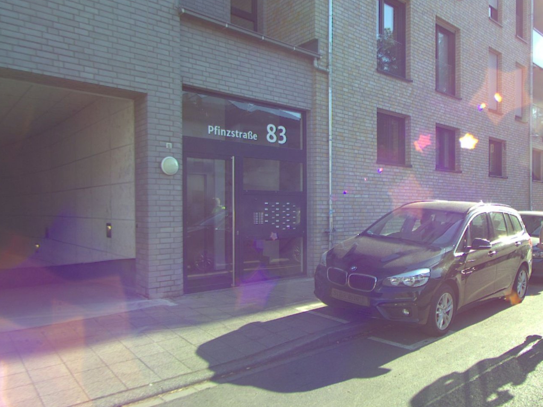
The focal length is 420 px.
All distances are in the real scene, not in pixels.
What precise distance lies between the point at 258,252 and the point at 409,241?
5.47m

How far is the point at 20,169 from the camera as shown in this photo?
1365 cm

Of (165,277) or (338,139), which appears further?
(338,139)

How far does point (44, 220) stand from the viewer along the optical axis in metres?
12.1

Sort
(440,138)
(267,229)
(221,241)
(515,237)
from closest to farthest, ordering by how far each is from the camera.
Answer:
(515,237) < (267,229) < (221,241) < (440,138)

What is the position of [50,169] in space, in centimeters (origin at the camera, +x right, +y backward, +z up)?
(-581, -1168, 86)

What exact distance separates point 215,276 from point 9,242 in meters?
9.52

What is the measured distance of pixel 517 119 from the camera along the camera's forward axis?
14.8m

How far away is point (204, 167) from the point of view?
30.5ft

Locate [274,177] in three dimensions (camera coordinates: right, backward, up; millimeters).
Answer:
(97, -10281, 606)

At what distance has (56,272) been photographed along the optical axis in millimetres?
11647

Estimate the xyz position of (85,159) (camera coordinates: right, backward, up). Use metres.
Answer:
(-3.84, -9.12, 0.88)

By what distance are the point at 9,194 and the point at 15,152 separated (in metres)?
1.44

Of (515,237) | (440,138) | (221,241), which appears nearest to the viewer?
(515,237)

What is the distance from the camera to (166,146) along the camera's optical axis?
6684 millimetres

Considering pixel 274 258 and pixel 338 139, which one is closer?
pixel 338 139

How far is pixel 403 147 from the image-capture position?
10.9 metres

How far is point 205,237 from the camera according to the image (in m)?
9.43

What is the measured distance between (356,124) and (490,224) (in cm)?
405

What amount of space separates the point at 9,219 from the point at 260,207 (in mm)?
10523

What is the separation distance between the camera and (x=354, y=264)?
521 centimetres

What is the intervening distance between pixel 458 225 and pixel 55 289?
256 inches

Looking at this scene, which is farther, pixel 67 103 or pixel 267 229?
pixel 67 103
